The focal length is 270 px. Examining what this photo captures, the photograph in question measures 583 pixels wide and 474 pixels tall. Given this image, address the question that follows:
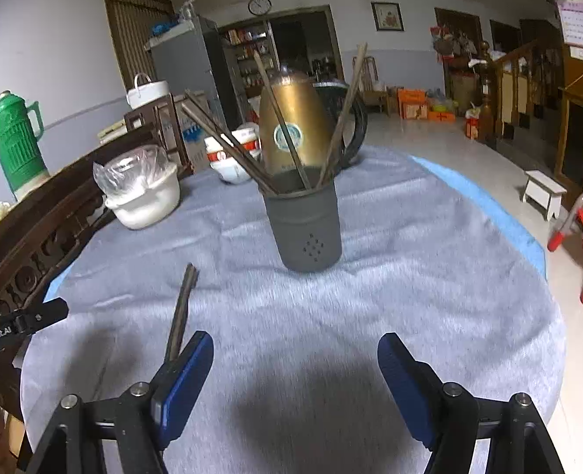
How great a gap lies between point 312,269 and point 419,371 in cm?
21.4

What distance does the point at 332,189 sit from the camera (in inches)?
10.41

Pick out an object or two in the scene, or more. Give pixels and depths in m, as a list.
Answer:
- grey utensil holder (306, 228): 0.261 m

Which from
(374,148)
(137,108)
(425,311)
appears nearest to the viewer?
(425,311)

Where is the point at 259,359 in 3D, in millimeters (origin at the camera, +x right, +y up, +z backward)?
(-28, -104, -212)

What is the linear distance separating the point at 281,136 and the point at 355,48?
13.919 feet

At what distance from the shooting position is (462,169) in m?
1.820

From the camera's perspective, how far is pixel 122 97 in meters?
1.811

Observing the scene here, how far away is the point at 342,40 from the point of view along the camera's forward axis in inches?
132.35

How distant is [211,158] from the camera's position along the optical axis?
1.707ft

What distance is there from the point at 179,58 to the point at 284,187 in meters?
2.876

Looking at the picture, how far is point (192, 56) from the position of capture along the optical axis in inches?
85.76

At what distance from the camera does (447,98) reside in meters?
3.382

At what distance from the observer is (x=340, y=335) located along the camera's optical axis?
0.218 meters

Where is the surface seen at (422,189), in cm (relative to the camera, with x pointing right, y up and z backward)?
(21.3, 8.2, -39.9)

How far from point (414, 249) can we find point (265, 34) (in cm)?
466.1

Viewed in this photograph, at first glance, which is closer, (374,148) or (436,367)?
(436,367)

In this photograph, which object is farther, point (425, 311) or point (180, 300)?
point (180, 300)
